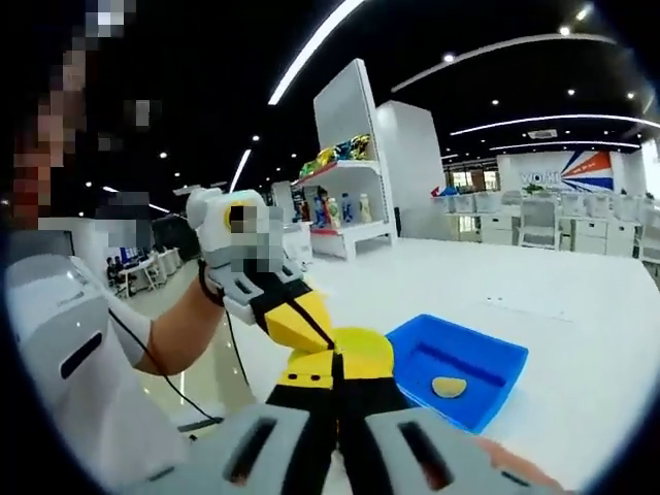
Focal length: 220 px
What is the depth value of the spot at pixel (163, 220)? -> Around 5.19m.
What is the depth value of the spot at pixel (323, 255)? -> Around 1.40m.
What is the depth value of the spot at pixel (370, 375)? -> Around 0.09m.
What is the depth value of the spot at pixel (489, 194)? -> Around 2.05m.
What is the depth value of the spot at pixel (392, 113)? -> Around 2.60m.
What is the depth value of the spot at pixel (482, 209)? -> Around 2.17m.
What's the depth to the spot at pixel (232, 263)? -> Around 0.20m.
